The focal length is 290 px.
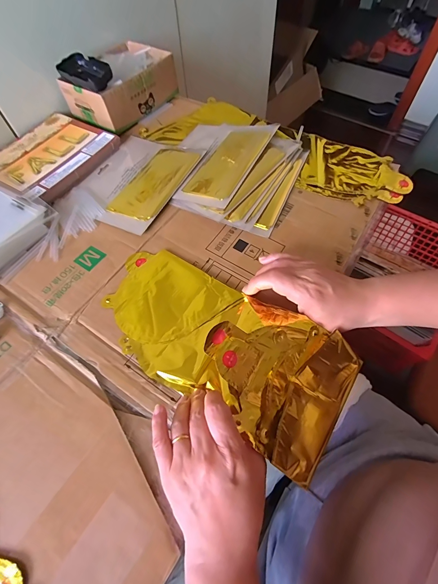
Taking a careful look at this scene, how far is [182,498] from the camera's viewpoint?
0.741 ft

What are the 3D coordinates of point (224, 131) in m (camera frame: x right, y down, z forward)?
(0.009, -0.279, 0.506)

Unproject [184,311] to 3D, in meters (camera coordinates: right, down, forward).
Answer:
(-0.042, 0.024, 0.354)

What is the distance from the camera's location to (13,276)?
1.295 feet

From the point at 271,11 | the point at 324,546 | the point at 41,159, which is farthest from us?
the point at 271,11

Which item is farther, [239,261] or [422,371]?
[422,371]

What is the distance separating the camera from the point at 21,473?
278 millimetres

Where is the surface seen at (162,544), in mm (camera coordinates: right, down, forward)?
(-49, 218, 252)

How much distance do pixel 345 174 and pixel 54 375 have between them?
49.9cm

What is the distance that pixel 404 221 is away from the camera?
797 millimetres

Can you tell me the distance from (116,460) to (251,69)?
1302 mm

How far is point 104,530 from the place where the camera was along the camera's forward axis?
256 millimetres

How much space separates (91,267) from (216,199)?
19.7cm

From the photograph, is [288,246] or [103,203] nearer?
[288,246]

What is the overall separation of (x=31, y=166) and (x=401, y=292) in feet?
1.90

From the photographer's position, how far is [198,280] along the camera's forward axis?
1.221 feet

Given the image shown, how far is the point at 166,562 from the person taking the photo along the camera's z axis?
248 millimetres

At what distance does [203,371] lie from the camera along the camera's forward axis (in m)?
0.32

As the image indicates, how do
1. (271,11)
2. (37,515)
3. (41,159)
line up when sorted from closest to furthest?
1. (37,515)
2. (41,159)
3. (271,11)

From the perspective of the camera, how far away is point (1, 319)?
0.36m

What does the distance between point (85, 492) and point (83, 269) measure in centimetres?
25.6

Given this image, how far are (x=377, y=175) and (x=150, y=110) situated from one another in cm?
43.7

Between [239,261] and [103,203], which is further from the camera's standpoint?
[103,203]
